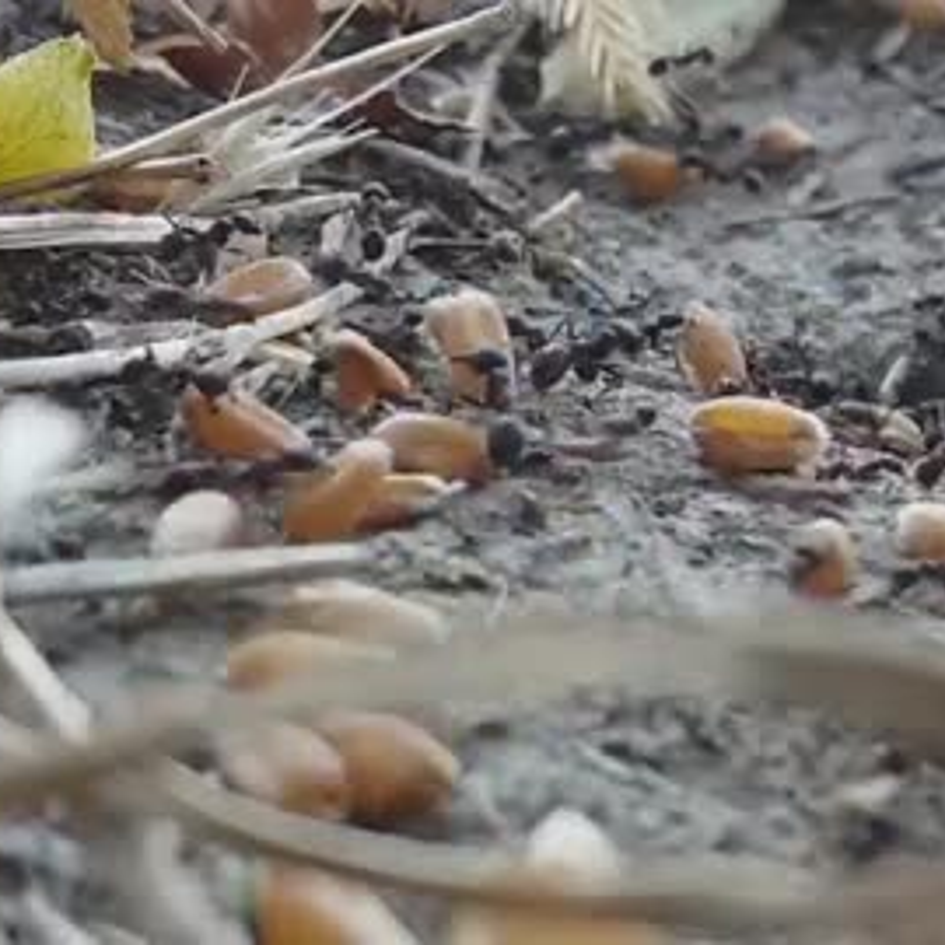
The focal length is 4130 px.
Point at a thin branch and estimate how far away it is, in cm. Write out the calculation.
Position in the image: (180, 572)
Edge pixels: (5, 586), (365, 558)
Size in the image = √((365 - 5)² + (586 - 558)²) = 361 px
Physical size ≈ 1.4 cm
Depth = focal length · physical size / size in the image = 4130 · 1.4 / 361 = 16.0 cm
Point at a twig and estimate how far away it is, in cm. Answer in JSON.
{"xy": [113, 355], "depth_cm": 18.2}
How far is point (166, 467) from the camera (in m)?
0.176
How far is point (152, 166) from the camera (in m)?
0.198
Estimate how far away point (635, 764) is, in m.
0.159
